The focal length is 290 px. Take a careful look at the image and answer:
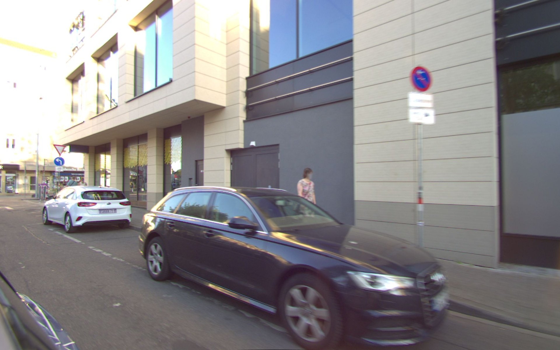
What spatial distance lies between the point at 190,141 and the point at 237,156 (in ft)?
9.77

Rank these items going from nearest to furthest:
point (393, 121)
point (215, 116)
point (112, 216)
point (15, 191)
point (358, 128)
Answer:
point (393, 121), point (358, 128), point (112, 216), point (215, 116), point (15, 191)

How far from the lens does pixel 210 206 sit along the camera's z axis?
4.94 metres

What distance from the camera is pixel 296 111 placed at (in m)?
8.22

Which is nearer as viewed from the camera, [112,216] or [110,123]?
[112,216]

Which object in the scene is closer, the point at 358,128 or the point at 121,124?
the point at 358,128

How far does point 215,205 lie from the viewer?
5740 mm

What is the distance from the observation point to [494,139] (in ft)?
16.6

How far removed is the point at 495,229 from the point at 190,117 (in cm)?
1011

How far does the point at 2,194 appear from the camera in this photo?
3392cm

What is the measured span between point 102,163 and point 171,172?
8295 millimetres

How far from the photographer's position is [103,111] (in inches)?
645

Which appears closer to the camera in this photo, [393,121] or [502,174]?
[502,174]

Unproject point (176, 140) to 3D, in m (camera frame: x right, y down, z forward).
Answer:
(-4.40, -1.46, 12.94)

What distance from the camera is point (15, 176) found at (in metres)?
34.8

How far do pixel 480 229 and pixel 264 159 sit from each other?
19.0ft

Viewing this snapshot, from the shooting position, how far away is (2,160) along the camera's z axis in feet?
112

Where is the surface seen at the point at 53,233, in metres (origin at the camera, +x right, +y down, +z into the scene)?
(-6.82, 1.77, 8.93)

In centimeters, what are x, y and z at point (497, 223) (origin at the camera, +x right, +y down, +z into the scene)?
(381, 83, 499)

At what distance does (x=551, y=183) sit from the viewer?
16.1 feet

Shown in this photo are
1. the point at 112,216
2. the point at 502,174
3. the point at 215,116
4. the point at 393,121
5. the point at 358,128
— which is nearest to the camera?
the point at 502,174

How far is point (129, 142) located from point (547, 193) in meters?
17.8

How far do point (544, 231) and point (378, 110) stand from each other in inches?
141
